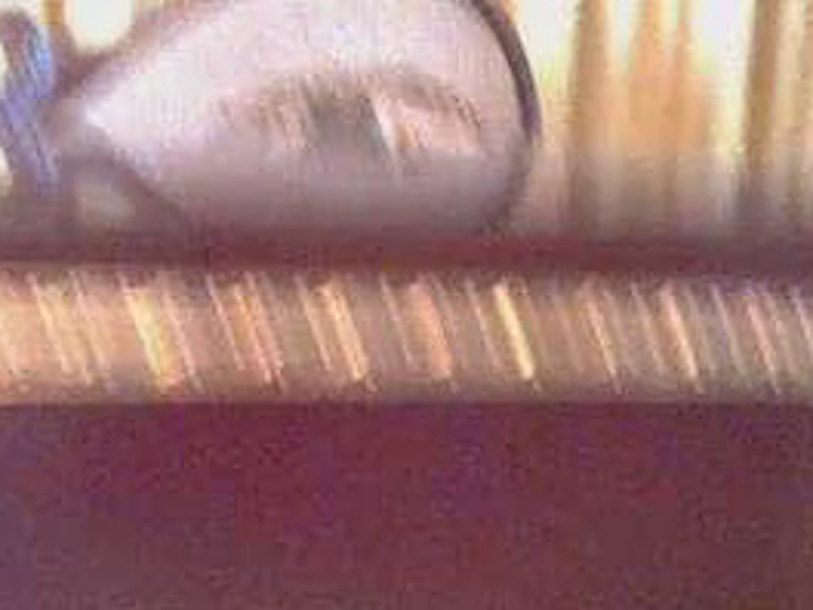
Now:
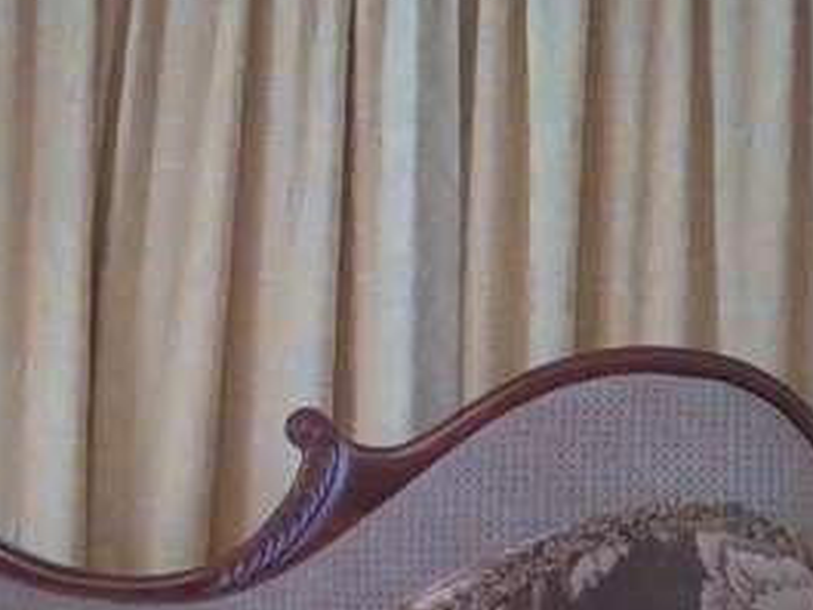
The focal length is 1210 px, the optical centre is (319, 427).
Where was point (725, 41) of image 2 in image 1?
out of view
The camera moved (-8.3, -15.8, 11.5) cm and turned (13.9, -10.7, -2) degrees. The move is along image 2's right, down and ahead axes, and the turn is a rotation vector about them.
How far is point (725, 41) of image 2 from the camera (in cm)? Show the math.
Match in image 1: out of view, so can't triangulate
Estimated depth ≈ 229.5 cm
